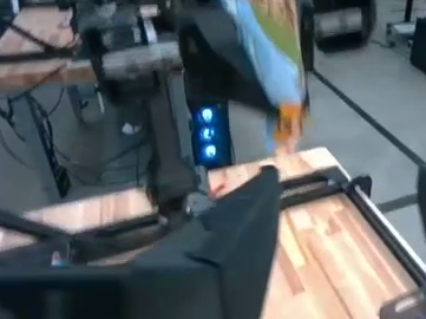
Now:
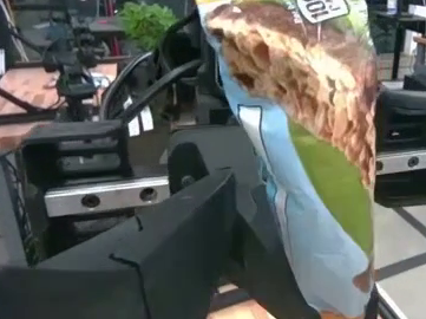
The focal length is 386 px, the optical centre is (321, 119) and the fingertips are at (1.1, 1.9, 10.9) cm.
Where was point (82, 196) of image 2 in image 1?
[125, 64]
